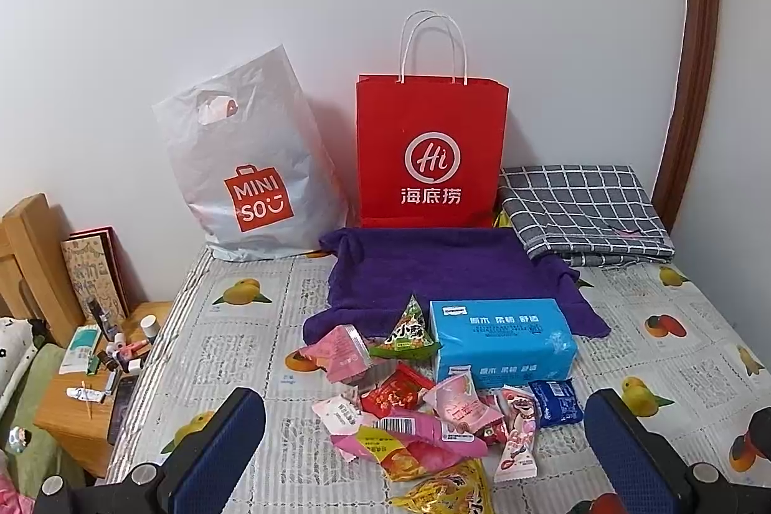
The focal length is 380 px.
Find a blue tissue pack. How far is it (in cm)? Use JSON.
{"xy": [501, 341], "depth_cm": 38.9}
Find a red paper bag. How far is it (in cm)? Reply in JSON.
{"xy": [433, 154], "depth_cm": 56.3}
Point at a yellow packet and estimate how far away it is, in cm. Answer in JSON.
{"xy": [451, 494], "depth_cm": 27.1}
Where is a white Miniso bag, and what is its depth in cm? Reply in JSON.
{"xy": [252, 173], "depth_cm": 49.8}
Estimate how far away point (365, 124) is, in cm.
51.9
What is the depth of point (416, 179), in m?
0.585
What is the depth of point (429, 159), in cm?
56.7
